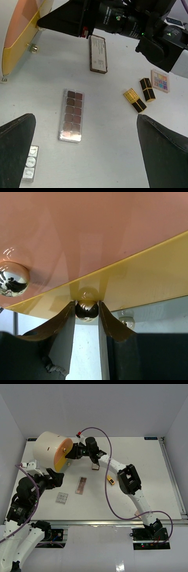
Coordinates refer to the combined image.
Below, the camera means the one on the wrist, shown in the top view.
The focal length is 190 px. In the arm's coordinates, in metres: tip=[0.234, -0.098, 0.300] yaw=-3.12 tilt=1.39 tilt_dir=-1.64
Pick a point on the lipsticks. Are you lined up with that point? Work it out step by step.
Lipsticks: pixel (136, 99)
Spot straight below the gripper: (26, 164)
Gap right in the image ≈ 0.270 m
Gap up in the image ≈ 0.190 m
Image right, in the arm's axes = (cos(yaw), sin(yaw)) = (cos(-3.12), sin(-3.12)) = (-1.000, -0.022)
Image up, in the arm's axes = (-sin(yaw), cos(yaw)) = (0.022, -1.000)
Move = gap right · image right + gap up · image up = 0.270 · (-1.000, -0.022) + 0.190 · (0.022, -1.000) = (-0.266, -0.196) m
New position = tip + move = (0.234, -0.098) + (-0.266, -0.196) = (-0.032, -0.294) m
Length of the move = √((-0.266)² + (-0.196)²) = 0.330 m
Lined up (within 0.02 m)? 0.330 ≥ 0.02, so no
